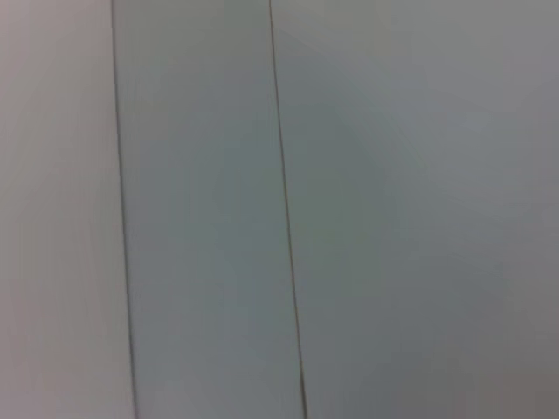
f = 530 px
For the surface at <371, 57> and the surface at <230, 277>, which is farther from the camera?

surface at <230, 277>

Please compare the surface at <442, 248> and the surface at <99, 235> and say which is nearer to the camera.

surface at <442, 248>

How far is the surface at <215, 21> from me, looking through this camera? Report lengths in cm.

59.9

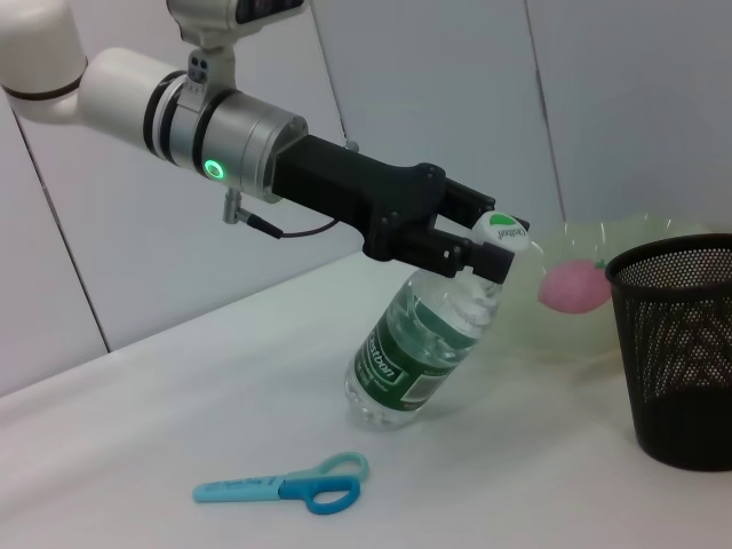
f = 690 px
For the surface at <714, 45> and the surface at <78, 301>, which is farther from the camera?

surface at <78, 301>

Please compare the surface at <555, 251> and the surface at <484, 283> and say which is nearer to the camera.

surface at <484, 283>

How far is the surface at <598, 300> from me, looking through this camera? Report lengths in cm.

51.1

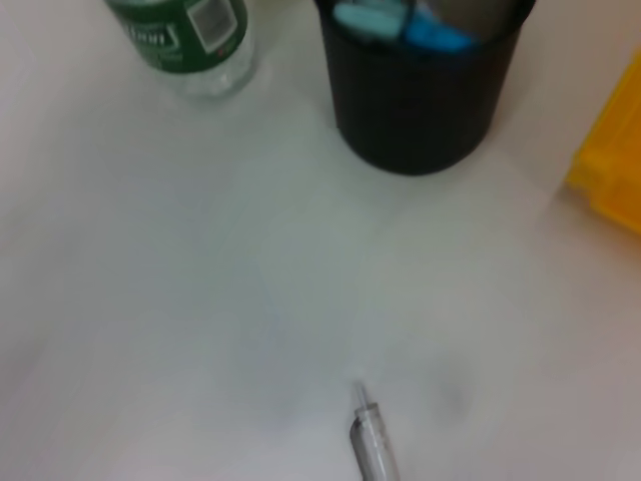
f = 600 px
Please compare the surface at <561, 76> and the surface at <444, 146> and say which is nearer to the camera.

surface at <444, 146>

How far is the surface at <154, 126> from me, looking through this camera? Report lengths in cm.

32.9

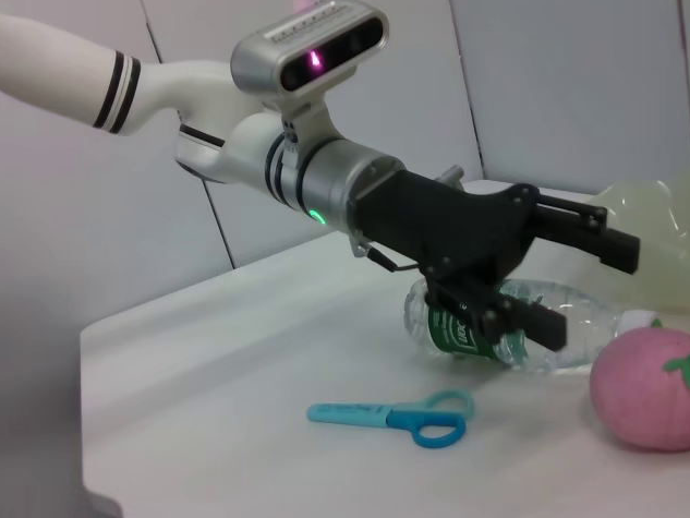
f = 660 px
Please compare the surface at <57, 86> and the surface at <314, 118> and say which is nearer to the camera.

surface at <314, 118>

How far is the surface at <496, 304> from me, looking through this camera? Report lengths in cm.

32.6

